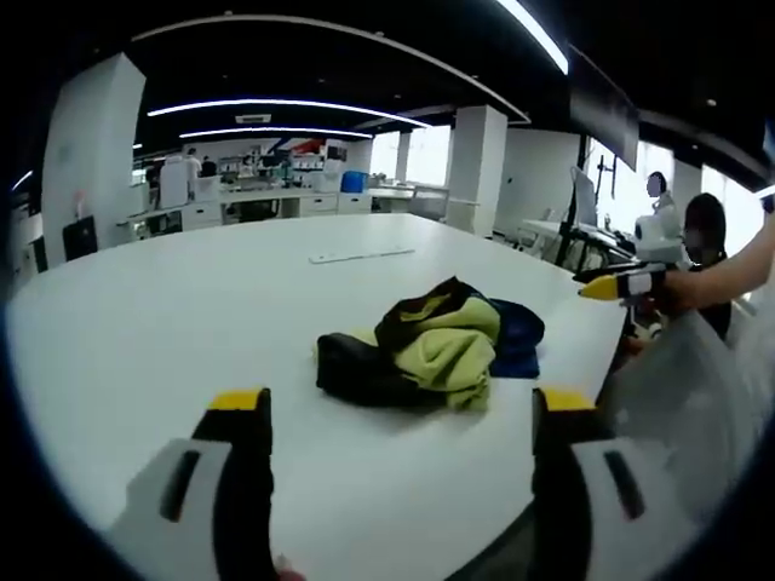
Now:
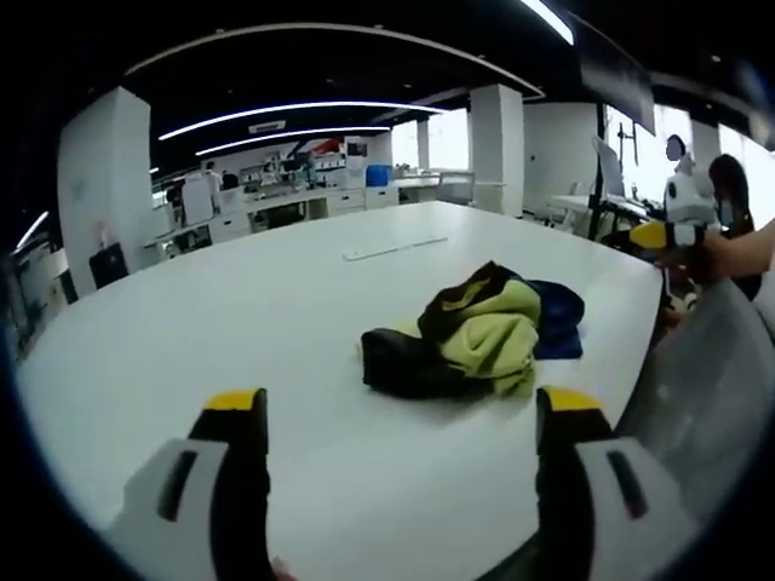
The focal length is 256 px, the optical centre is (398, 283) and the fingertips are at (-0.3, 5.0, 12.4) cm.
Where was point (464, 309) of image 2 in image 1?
[422, 321]
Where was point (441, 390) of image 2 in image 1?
[394, 399]
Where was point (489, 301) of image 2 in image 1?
[448, 316]
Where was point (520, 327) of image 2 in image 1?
[477, 343]
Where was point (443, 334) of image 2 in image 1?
[399, 344]
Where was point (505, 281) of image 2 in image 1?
[466, 297]
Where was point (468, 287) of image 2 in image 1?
[427, 300]
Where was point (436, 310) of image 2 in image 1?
[394, 320]
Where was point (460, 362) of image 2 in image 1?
[414, 373]
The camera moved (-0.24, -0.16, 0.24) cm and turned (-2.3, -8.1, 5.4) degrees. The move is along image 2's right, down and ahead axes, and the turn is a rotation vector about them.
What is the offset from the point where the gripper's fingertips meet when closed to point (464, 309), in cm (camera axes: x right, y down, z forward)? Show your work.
In image 1: (422, 321)
Lens distortion: small
Corrected for the turn = (422, 321) rotated by (2.3, 8.1, -5.4) degrees = (462, 307)
Disparity in x = 462 − 464 = -2 px, too small to triangulate
Depth by eye ≈ 28.3 cm
Right of the camera ≈ 7.5 cm
Down from the camera ≈ 2.9 cm
Offset = (right, down, depth) − fingertips = (7.5, 2.9, 28.3) − (-0.3, 5.0, 12.4) = (7.8, -2.1, 15.9) cm
Between the fingers? no
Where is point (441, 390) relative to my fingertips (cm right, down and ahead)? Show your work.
In image 1: (394, 399)
Lens distortion: small
Corrected for the turn = (394, 399) rotated by (2.3, 8.1, -5.4) degrees = (441, 386)
Disparity in y = 386 − 390 = -4 px, too small to triangulate
Depth by eye ≈ 23.2 cm
Right of the camera ≈ 4.2 cm
Down from the camera ≈ 10.5 cm
Offset = (right, down, depth) − fingertips = (4.2, 10.5, 23.2) − (-0.3, 5.0, 12.4) = (4.5, 5.5, 10.8) cm
Between the fingers? no
